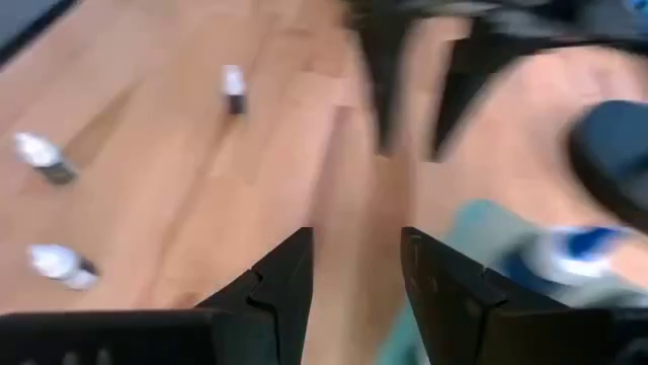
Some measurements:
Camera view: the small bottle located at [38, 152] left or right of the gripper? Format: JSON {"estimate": "left"}
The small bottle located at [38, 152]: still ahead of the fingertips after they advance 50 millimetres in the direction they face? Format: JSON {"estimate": true}
